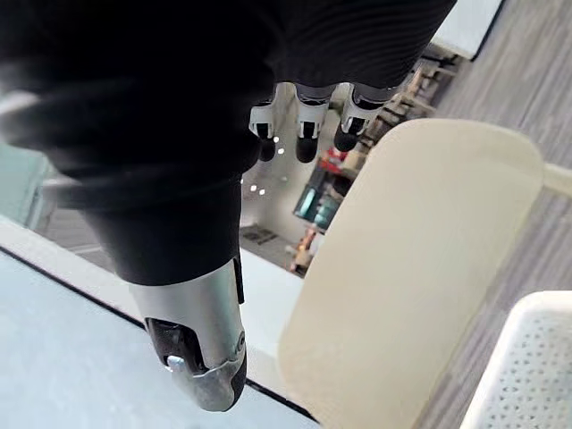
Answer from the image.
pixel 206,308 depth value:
0.06 metres.
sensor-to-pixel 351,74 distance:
0.09 metres.
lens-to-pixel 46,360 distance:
0.53 metres.
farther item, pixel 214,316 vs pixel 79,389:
Pixel 79,389.
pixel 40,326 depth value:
0.57 metres.
